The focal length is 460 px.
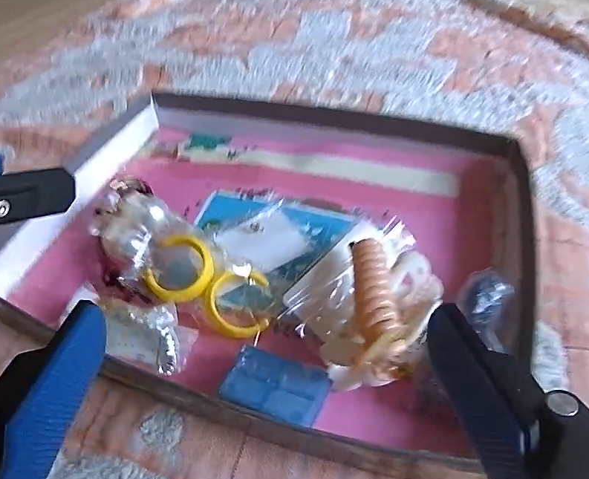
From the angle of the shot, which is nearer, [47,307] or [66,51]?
[47,307]

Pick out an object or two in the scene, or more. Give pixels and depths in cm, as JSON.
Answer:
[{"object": "small blue case", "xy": [275, 388], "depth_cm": 18.9}, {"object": "orange spiral clip", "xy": [375, 287], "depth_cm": 20.0}]

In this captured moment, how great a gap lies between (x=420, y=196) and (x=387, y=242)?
2.88 inches

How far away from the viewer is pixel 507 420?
77mm

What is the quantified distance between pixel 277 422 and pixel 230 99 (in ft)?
0.865

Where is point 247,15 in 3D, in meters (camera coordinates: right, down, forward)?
(-0.064, -0.314, 0.588)

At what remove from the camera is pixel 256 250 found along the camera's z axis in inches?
10.22

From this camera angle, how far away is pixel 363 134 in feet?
1.074

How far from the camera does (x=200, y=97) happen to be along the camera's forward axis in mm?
358

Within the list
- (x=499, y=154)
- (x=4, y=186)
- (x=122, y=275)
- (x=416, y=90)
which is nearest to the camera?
(x=4, y=186)

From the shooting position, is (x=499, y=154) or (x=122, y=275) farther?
(x=499, y=154)

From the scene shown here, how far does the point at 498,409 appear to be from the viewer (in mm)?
81

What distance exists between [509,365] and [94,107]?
445 mm

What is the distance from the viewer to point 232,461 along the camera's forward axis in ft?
0.629

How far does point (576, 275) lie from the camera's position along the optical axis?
0.239 m

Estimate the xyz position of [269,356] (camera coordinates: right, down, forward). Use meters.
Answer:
(-0.011, 0.053, 0.200)

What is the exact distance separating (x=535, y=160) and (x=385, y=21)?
1.058 ft

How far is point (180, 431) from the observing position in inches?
7.90
